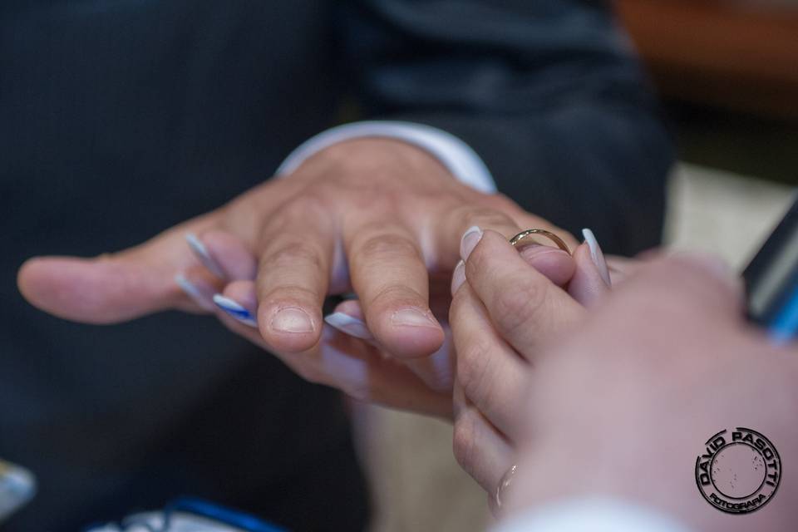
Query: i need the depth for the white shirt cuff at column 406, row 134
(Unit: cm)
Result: 50.7cm
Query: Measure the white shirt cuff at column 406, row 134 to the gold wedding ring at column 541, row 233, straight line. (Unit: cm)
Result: 13.6cm
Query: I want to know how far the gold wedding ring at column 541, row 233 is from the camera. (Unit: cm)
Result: 38.7cm
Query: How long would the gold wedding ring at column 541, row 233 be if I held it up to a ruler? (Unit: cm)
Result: 1.7cm
